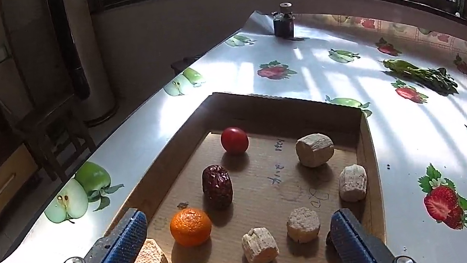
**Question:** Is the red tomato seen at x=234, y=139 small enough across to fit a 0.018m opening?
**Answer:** No

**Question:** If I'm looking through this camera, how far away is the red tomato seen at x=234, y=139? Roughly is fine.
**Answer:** Somewhere near 0.27m.

